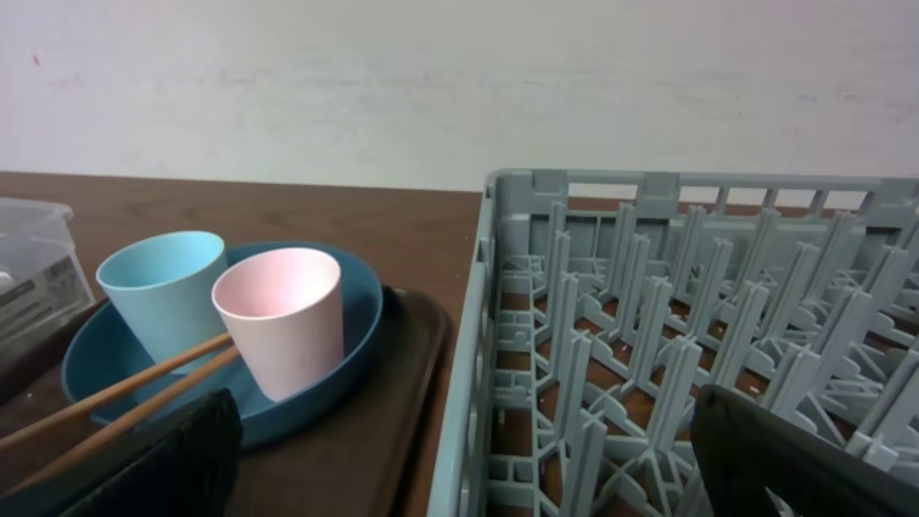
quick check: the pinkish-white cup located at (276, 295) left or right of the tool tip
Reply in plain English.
The pinkish-white cup located at (276, 295) is positioned to the gripper's left.
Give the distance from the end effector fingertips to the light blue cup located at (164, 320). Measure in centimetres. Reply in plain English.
From the end effector fingertips to the light blue cup located at (164, 320) it is 26.9 centimetres.
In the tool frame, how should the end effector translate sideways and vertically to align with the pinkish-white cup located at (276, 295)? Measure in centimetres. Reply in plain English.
In the gripper's own frame, pointing the fingers straight at the pinkish-white cup located at (276, 295) calls for a shift of 12.2 centimetres to the left and 8.3 centimetres down.
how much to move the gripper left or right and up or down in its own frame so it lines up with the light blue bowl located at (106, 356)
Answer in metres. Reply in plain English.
In the gripper's own frame, pointing the fingers straight at the light blue bowl located at (106, 356) calls for a shift of 0.237 metres to the left and 0.120 metres down.
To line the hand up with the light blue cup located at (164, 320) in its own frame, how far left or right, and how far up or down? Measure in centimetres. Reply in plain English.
To line the gripper up with the light blue cup located at (164, 320) in its own frame, it should move 18.5 centimetres to the left and 8.7 centimetres down.
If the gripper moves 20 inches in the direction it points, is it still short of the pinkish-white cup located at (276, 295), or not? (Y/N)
N
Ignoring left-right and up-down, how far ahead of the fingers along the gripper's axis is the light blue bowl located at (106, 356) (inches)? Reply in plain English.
In the gripper's forward direction, the gap from the tips to the light blue bowl located at (106, 356) measures 7.2 inches.
